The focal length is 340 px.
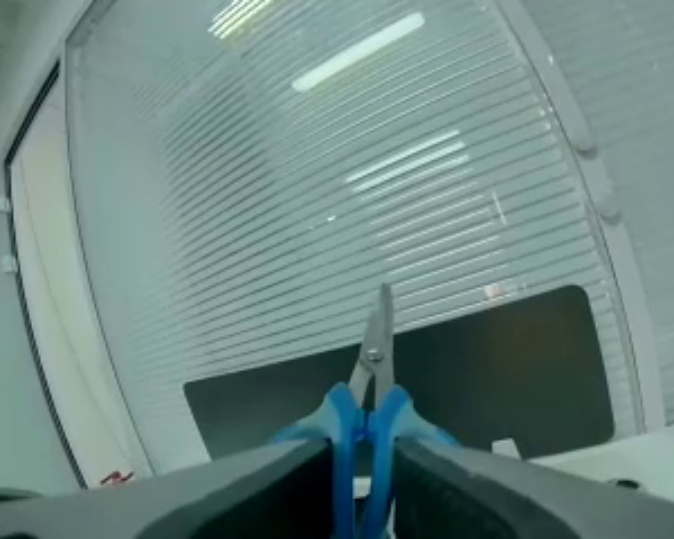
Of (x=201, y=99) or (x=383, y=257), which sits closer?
(x=383, y=257)

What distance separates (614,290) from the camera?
0.377 m

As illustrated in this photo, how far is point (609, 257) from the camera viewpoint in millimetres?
376

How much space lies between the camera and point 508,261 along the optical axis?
449 millimetres

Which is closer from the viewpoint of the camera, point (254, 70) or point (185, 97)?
point (254, 70)

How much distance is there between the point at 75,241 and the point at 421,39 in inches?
45.63

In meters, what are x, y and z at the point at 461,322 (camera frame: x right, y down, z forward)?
(0.172, 0.073, 0.447)

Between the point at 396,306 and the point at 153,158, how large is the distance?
700 mm

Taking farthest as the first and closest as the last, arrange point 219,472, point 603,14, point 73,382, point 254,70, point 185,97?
1. point 73,382
2. point 185,97
3. point 254,70
4. point 603,14
5. point 219,472

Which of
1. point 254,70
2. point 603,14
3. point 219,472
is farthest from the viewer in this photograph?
point 254,70

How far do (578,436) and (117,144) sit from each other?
1.239m

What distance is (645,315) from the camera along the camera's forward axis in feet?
1.155

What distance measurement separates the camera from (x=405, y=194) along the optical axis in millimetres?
514

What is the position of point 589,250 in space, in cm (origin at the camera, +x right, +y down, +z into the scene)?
(34.5, -2.8, 39.4)

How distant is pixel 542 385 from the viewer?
1.320 ft

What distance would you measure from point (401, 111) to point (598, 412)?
53.5 cm

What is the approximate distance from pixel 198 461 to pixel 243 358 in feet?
1.226

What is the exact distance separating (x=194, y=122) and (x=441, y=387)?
742 mm

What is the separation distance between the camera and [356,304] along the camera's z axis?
0.565m

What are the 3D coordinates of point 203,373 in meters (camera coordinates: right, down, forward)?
(-0.312, 0.240, 0.745)

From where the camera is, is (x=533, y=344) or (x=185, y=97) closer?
(x=533, y=344)

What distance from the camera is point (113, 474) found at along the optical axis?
1.600 metres

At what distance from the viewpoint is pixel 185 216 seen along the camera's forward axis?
738 mm
